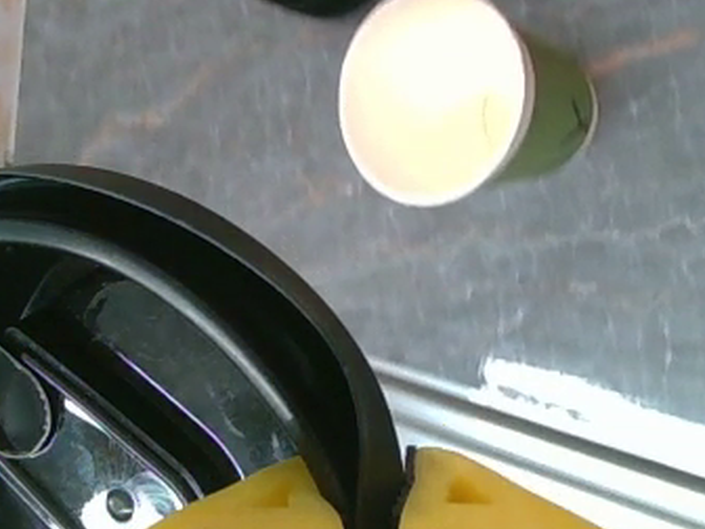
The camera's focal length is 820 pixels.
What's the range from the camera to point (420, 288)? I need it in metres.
0.466 m

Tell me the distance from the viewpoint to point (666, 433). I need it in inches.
15.2 in

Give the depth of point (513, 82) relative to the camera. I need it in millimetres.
303 mm

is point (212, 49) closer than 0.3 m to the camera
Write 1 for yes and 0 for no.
0

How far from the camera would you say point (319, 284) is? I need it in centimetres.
51.2 cm

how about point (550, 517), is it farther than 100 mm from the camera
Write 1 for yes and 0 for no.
0

